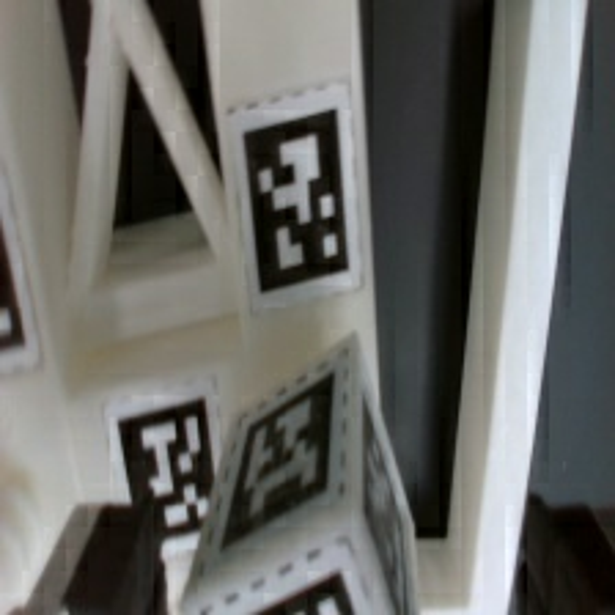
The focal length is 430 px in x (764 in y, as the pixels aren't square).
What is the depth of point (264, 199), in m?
0.095
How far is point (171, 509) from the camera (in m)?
0.108
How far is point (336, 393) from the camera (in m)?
0.083
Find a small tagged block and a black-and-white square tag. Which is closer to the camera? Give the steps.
Small tagged block: at (311, 514), depth ~ 6.8 cm
Black-and-white square tag: at (292, 155), depth ~ 9.3 cm
Compare the depths: 6.8 < 9.3
Closer to the camera: small tagged block
